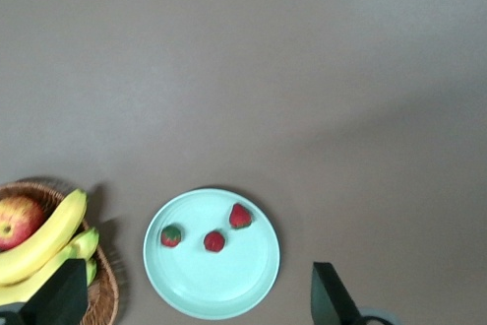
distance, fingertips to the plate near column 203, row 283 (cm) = 45
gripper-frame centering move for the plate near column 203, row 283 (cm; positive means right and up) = (-2, -19)
